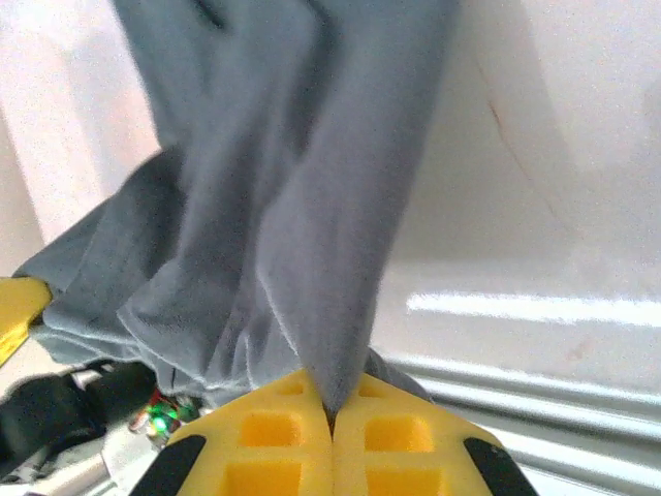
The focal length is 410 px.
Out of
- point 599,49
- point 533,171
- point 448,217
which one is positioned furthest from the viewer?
point 448,217

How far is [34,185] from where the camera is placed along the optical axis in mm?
574

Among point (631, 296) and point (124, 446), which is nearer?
point (631, 296)

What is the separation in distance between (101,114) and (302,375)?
404mm

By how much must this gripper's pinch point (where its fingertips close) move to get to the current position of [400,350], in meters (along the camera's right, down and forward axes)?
(0.040, 0.026, 0.140)

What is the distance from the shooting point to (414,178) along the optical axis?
0.656 feet

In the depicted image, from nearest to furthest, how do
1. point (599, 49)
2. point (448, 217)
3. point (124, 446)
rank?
point (599, 49)
point (448, 217)
point (124, 446)

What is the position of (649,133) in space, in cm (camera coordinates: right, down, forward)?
(11.2, -4.0, 14.0)

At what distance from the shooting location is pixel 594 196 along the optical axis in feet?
0.508

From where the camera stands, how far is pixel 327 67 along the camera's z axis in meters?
0.200

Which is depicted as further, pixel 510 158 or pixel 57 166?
pixel 57 166

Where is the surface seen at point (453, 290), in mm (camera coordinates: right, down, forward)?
(63, 21, 203)

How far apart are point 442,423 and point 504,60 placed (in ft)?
0.492

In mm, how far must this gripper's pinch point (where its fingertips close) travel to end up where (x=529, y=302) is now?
124

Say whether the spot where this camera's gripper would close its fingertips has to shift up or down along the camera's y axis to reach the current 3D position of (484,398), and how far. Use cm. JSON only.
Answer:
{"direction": "down", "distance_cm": 4.2}

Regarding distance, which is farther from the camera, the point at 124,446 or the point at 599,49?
the point at 124,446

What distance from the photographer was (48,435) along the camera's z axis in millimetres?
353

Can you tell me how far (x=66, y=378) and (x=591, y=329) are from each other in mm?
444

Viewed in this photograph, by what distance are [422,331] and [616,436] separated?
0.093 meters

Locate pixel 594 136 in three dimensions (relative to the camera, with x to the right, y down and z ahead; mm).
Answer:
(99, -41, 150)

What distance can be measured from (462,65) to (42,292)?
0.776 ft

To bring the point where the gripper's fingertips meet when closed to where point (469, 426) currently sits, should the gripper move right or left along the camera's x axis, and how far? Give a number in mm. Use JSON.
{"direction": "right", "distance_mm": 22}

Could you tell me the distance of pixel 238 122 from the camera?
0.230m

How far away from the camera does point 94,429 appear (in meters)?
0.386

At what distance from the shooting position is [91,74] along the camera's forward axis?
383 mm

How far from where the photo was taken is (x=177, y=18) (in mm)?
260

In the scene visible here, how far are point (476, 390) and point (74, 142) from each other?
1.547ft
